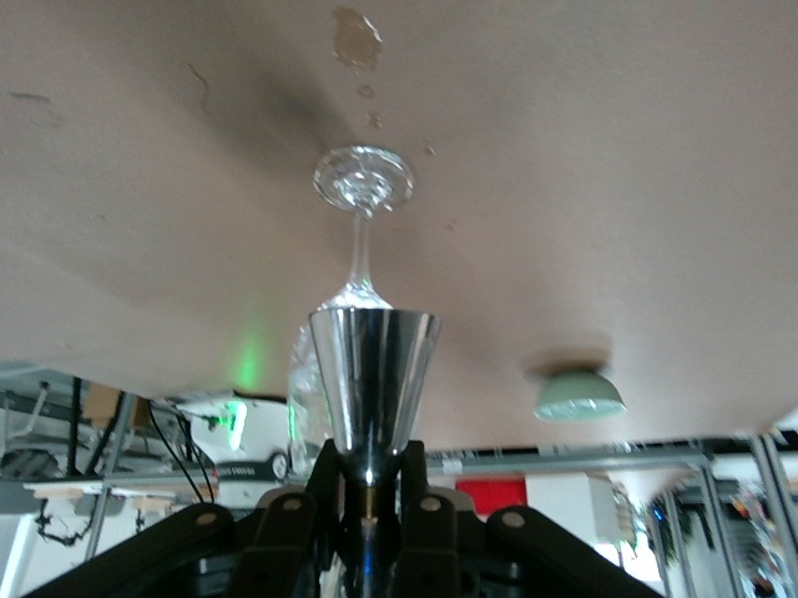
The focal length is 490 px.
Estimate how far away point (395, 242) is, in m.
0.414
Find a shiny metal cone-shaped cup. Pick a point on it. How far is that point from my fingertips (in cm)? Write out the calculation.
Where the fingertips would meet: at (372, 487), depth: about 16.4 cm
Shiny metal cone-shaped cup: at (372, 351), depth: about 13.1 cm
Forward = object depth - fingertip depth = 13.1 - 16.4 = -3.3 cm
Right of the fingertips: about 0.2 cm
Down from the fingertips: about -4.9 cm
Total distance = sqrt(forward^2 + right^2 + down^2) = sqrt((-3.3)^2 + 0.2^2 + (-4.9)^2) = 5.9 cm
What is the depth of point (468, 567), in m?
0.108
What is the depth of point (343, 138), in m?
0.304
